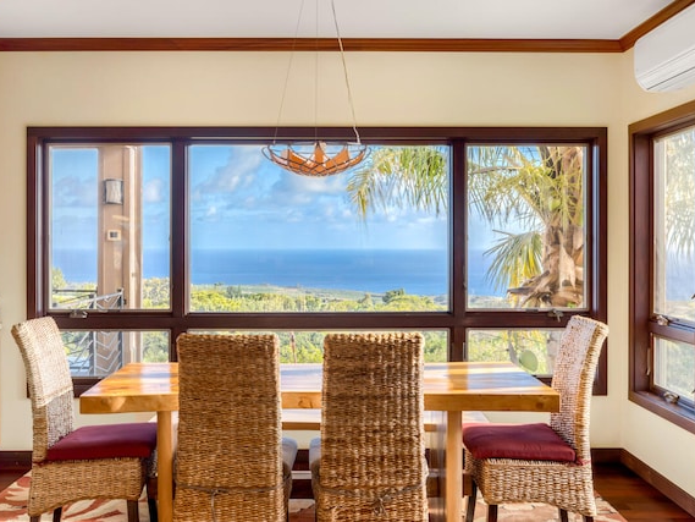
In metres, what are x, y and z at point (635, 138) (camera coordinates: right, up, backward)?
(1.80, 0.76, -3.87)

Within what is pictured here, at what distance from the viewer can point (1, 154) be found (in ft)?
12.7

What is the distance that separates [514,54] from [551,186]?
0.88m

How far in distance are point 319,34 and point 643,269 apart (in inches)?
98.0

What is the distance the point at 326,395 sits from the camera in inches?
91.1

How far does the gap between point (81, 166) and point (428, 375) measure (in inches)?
105

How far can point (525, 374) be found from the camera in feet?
9.75

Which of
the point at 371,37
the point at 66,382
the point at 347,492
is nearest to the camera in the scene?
the point at 347,492

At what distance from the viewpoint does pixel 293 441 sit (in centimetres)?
292

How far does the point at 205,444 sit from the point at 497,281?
2.39 metres

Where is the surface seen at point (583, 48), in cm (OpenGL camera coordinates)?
(150, 136, -395)

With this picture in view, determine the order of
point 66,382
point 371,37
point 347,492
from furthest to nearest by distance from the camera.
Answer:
point 371,37, point 66,382, point 347,492

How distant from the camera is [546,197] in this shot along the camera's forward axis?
408 centimetres

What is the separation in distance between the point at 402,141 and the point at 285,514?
244 cm

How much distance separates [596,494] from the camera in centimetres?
351

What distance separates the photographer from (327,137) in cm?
394

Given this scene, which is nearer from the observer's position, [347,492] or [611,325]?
[347,492]

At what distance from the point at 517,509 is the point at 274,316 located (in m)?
1.83

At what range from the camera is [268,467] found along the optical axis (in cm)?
237

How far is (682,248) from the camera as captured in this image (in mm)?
3541

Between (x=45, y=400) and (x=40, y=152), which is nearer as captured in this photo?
(x=45, y=400)

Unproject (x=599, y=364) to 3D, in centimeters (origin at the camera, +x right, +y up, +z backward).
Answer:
(163, -67, -401)

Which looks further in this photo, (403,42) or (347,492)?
(403,42)
